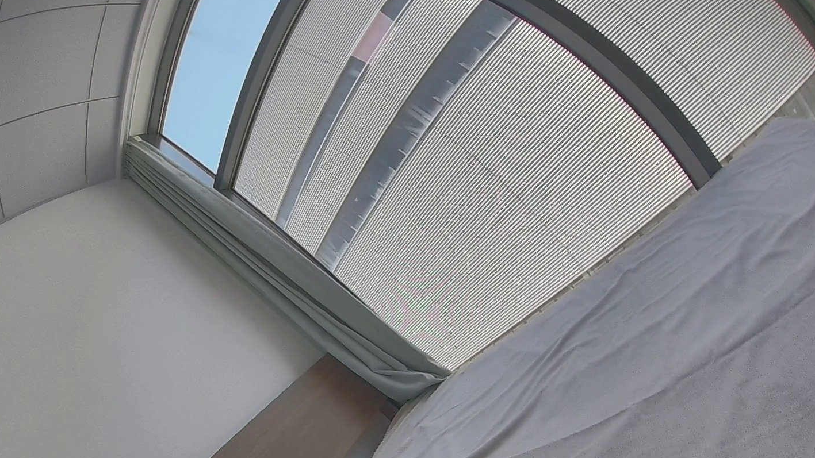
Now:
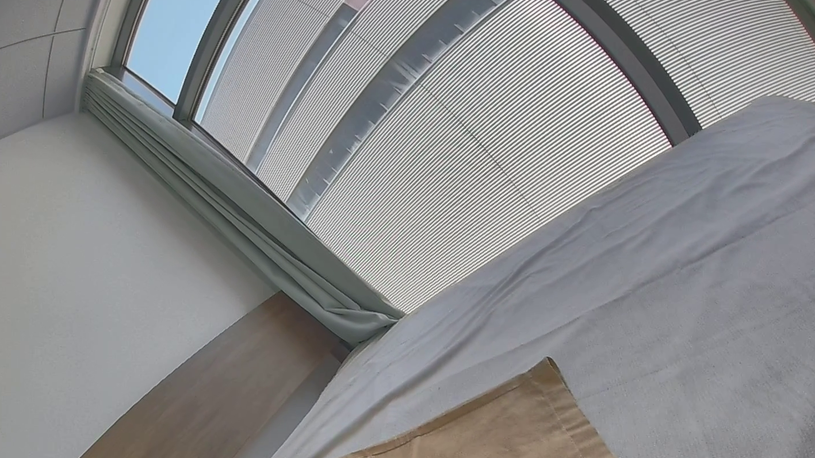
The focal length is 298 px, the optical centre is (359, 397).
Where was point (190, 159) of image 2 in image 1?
[235, 230]
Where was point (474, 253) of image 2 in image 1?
[513, 310]
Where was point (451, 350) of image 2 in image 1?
[508, 427]
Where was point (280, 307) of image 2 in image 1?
[329, 369]
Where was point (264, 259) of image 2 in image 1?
[311, 324]
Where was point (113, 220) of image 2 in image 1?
[164, 289]
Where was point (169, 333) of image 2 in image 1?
[226, 400]
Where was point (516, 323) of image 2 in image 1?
[567, 405]
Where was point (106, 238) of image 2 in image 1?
[159, 306]
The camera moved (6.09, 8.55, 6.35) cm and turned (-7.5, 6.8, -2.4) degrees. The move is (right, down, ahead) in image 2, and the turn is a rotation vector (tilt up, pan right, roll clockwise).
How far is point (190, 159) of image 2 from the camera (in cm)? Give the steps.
In image 1: (235, 230)
Lens distortion: too large to triangulate
Estimated depth ≈ 104.1 cm
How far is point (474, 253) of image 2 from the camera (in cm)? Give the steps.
In image 1: (513, 310)
Lens distortion: too large to triangulate
Estimated depth ≈ 101.7 cm
